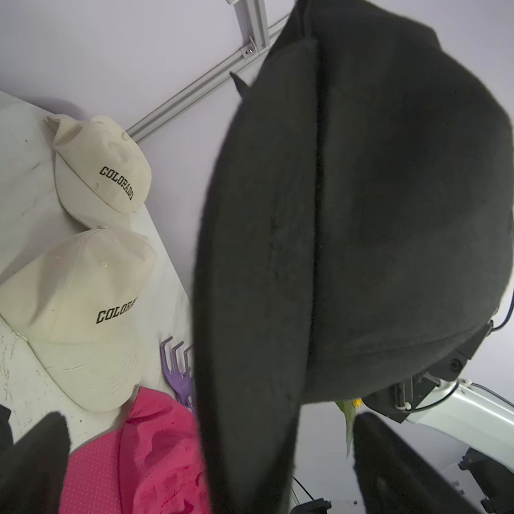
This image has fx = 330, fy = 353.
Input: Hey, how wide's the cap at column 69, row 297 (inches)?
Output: ~6.5 inches
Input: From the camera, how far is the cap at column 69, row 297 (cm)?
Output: ~35.0 centimetres
